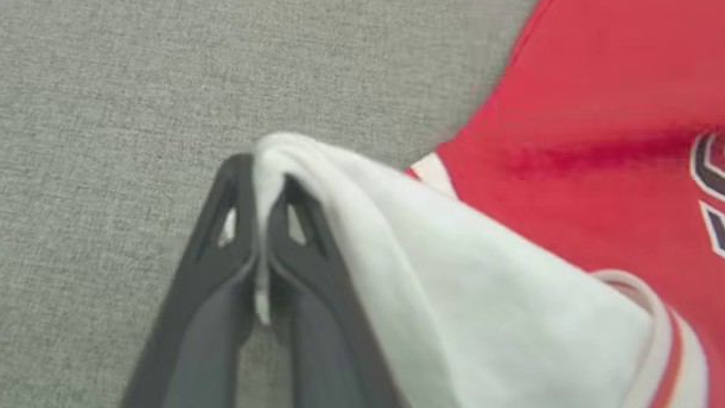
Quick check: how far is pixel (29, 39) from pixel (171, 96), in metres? My estimate is 0.06 m.
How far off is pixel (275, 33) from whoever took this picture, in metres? Close to 0.22 m.
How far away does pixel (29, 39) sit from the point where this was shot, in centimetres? I'd estimate 19 cm.
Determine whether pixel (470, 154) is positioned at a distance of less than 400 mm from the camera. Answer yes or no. Yes
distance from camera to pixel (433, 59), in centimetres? Somewhere near 23 cm.
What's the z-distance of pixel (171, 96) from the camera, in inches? Pixel (171, 96) sits about 7 in away.
